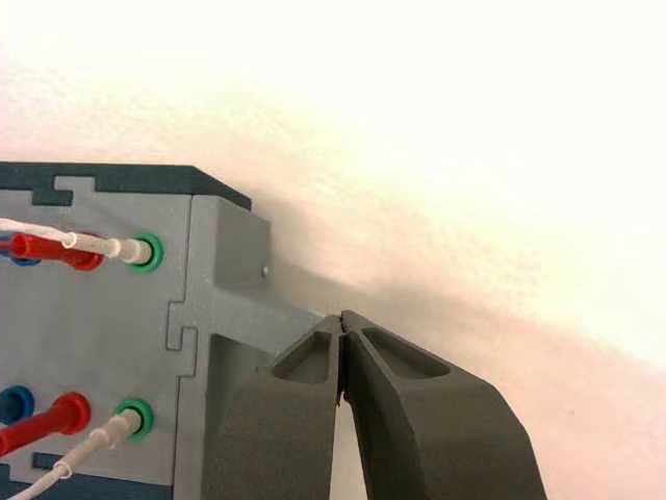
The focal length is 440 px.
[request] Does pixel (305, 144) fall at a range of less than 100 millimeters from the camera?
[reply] no
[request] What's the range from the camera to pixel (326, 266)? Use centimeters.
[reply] 23.1 centimeters
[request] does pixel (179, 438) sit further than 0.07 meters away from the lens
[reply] yes
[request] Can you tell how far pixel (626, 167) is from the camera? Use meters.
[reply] 0.218 meters
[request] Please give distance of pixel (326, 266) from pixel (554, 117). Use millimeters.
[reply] 135 millimeters
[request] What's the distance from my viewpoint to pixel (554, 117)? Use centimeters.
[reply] 22.2 centimeters
